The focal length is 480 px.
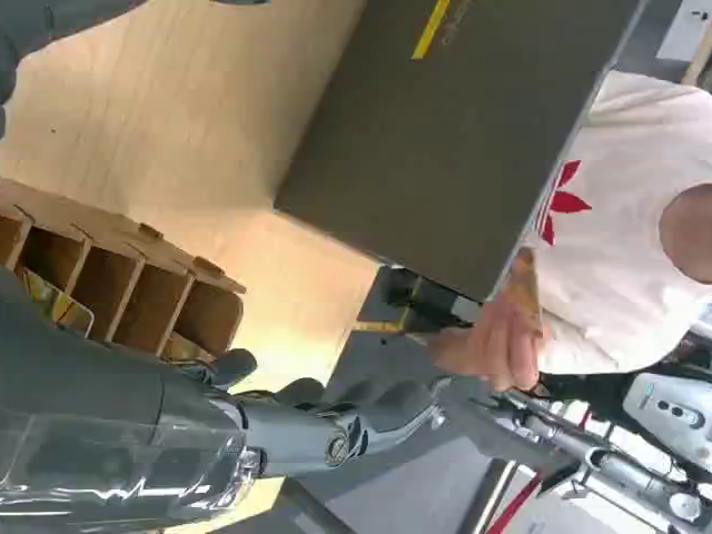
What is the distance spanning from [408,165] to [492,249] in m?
0.10

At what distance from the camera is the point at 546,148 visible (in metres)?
0.26

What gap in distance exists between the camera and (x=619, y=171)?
0.78 meters

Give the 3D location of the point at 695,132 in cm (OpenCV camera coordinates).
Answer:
(50.7, -20.1, 76.0)

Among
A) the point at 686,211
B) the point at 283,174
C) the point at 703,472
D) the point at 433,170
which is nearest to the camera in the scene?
the point at 433,170

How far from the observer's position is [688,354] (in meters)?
1.86

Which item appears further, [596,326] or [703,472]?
[703,472]

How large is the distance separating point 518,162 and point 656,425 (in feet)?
5.99

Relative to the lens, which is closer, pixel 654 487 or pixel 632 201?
pixel 632 201

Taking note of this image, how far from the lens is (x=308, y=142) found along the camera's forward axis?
42.5 cm

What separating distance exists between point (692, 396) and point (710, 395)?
0.05 metres

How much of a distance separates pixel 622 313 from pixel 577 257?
0.11 metres

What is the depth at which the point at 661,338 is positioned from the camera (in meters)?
0.78

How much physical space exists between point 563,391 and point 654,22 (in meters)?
1.77

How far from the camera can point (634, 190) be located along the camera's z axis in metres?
0.77

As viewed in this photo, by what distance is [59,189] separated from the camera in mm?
268

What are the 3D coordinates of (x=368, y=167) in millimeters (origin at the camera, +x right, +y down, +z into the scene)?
(8, -73, 355)

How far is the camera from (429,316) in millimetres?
2475

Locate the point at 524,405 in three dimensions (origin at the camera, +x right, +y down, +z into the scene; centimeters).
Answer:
(68.4, 56.8, 202.1)

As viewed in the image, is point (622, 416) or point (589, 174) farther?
point (622, 416)

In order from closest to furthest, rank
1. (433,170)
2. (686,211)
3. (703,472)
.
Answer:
(433,170) < (686,211) < (703,472)

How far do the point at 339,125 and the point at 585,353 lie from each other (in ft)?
2.04

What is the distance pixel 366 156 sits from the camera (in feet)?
1.19
